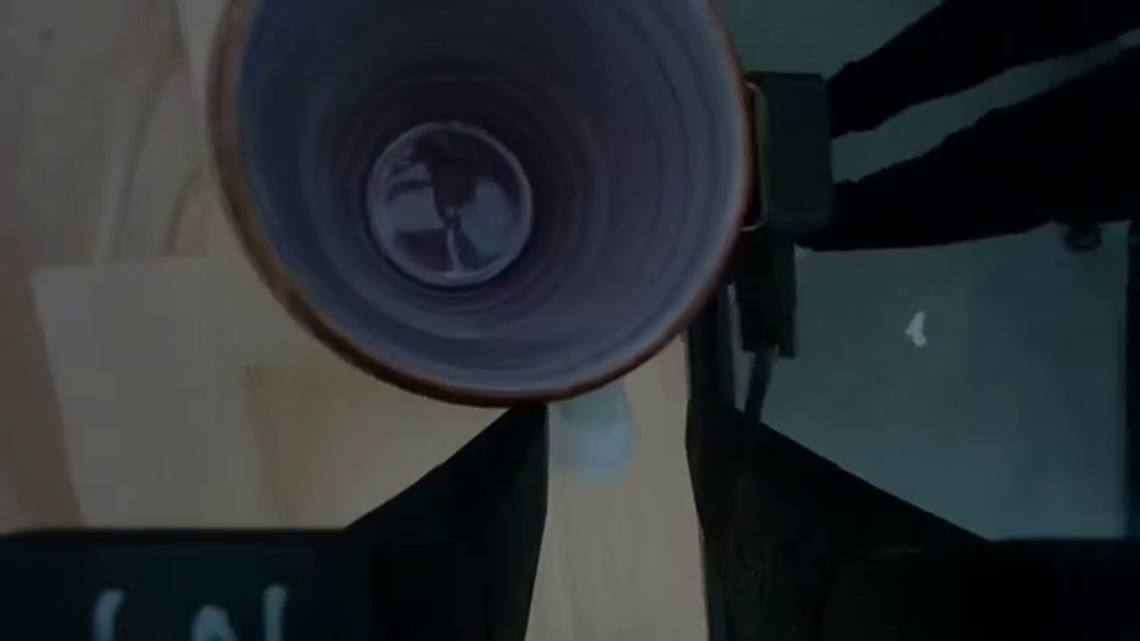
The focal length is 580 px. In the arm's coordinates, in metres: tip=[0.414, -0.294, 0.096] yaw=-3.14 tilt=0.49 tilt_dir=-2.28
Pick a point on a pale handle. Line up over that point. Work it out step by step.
Pale handle: at (588, 433)
Where the gripper would land: (515, 384)
Offset right in the image ≈ 0.028 m
Offset up in the image ≈ -0.019 m
Image right, in the arm's axes = (cos(yaw), sin(yaw)) = (cos(-3.14), sin(-3.14)) = (-1.000, -0.002)
Image up, in the arm's axes = (-sin(yaw), cos(yaw)) = (0.002, -1.000)
Move = offset right * image right + offset up * image up = 0.028 * (-1.000, -0.002) + (-0.019) * (0.002, -1.000) = (-0.028, 0.019) m
New position = tip + move = (0.414, -0.294) + (-0.028, 0.019) = (0.386, -0.275) m
Distance to move = sqrt((-0.028)^2 + 0.019^2) = 0.034 m
Lined up to begin with (within 0.02 m)? 0.034 >= 0.02, so no
